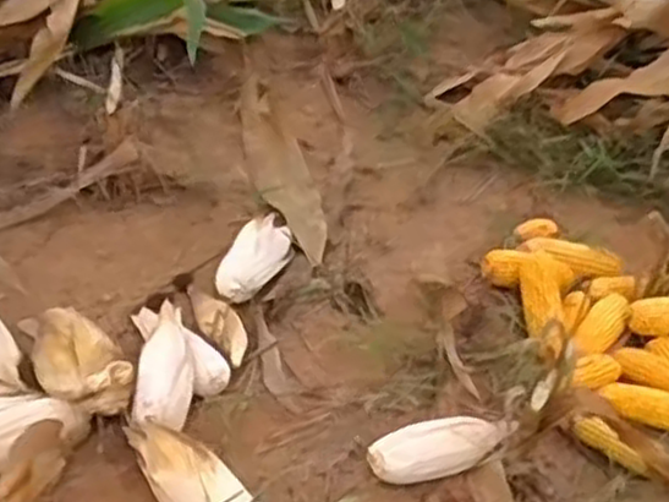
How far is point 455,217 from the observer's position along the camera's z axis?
1.482 m

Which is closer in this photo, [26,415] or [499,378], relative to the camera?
[26,415]

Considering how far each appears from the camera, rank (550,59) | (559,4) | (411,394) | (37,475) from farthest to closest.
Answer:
(559,4)
(550,59)
(411,394)
(37,475)

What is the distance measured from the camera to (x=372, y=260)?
139.6 cm

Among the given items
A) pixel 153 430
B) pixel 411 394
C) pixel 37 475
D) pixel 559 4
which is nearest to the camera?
pixel 37 475

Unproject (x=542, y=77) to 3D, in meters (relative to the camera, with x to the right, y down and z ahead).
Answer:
(0.404, -0.336, 1.793)

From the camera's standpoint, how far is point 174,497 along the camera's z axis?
996 millimetres

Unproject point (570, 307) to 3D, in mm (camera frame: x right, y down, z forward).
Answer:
(337, 81, 1308)

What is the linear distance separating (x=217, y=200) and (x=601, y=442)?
707 millimetres

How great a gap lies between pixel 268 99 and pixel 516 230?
22.24 inches

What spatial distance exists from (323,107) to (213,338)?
0.706m

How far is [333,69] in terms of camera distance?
184.1 cm

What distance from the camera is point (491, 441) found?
3.633ft

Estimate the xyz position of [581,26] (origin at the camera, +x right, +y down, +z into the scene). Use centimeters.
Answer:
(47.8, -43.4, 178.9)

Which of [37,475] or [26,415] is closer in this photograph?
[37,475]

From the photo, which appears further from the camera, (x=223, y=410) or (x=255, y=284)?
(x=255, y=284)

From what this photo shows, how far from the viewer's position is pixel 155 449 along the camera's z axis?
1.037m

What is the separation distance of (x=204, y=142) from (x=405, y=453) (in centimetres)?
73.3

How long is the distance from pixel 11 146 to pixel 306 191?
0.509m

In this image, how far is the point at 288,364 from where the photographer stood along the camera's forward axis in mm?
1222

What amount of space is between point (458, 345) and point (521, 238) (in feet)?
0.829

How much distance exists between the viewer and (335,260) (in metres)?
1.408

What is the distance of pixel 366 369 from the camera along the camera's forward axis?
3.987 ft
